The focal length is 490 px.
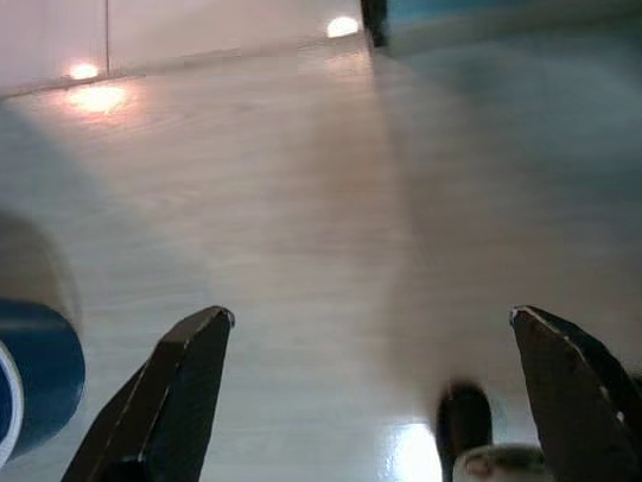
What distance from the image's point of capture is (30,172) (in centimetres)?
86.3

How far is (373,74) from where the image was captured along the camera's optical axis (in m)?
0.705

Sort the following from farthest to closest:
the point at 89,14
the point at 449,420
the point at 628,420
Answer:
1. the point at 89,14
2. the point at 449,420
3. the point at 628,420

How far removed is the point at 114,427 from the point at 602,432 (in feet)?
0.248

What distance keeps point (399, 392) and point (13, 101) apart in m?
0.836

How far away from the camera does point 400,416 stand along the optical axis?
61.7cm

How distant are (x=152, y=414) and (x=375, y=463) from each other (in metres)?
0.610

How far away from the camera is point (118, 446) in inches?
2.73

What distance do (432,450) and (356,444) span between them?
97 mm

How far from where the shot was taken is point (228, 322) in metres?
0.112

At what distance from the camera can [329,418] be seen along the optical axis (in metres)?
0.625

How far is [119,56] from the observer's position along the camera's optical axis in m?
0.835

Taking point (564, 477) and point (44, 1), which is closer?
point (564, 477)

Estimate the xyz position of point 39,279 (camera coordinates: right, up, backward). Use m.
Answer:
(-0.462, -0.064, -0.809)

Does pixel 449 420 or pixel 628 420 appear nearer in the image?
pixel 628 420

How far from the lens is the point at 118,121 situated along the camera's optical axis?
802 mm

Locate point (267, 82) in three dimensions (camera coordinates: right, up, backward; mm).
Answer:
(-79, 237, -729)
